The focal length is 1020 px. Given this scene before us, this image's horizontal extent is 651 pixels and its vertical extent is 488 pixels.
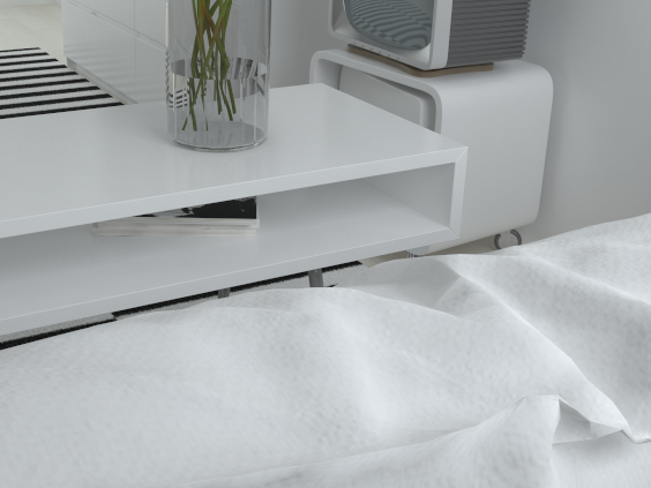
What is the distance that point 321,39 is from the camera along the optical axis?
289 centimetres

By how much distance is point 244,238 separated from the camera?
1611 mm

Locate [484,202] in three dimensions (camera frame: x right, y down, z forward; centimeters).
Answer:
(36, -10, 234)

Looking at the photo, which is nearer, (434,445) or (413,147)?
(434,445)

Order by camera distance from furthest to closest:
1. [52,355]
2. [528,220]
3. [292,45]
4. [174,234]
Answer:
[292,45], [528,220], [174,234], [52,355]

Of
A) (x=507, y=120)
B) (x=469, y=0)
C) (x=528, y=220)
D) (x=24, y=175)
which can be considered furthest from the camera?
(x=528, y=220)

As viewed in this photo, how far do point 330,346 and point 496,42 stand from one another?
6.64ft

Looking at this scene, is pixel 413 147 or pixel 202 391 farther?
pixel 413 147

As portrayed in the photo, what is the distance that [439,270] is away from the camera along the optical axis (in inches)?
14.1

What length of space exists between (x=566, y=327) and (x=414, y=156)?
1264mm

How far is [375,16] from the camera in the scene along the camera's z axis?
2.32 m

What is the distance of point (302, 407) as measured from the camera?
27 centimetres

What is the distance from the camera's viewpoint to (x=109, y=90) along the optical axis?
384 cm

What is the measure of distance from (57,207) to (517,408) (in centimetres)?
112

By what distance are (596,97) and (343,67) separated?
23.7 inches

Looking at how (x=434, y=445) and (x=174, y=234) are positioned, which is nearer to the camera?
(x=434, y=445)

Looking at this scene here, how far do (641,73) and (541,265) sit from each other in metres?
1.96

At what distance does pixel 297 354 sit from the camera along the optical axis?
0.93 feet

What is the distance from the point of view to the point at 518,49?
2264 mm

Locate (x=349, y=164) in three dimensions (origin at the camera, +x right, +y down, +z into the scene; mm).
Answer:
(35, -120, 1540)

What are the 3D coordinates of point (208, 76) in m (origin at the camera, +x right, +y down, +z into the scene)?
(-0.17, -0.25, 1.51)

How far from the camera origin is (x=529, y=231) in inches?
101

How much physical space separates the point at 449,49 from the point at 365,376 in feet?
6.38
